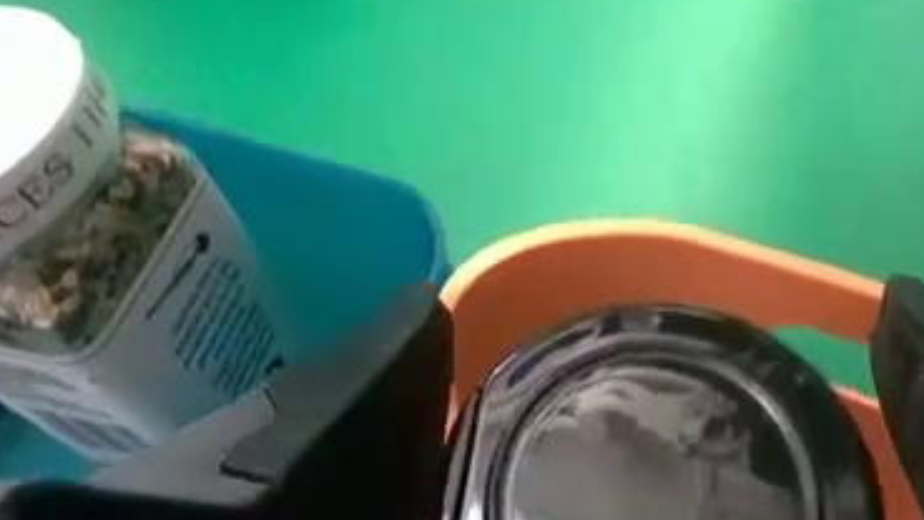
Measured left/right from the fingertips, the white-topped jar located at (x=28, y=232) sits 9.3 centimetres to the left.
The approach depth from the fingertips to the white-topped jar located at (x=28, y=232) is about 1.4 centimetres.
